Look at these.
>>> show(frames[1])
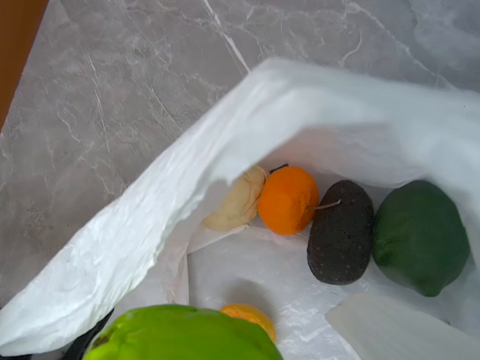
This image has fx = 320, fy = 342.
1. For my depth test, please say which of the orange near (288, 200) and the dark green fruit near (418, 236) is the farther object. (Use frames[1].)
The orange.
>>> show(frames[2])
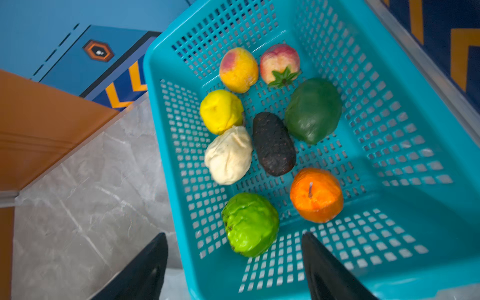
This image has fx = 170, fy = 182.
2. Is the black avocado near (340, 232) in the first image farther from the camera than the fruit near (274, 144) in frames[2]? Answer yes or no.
Yes.
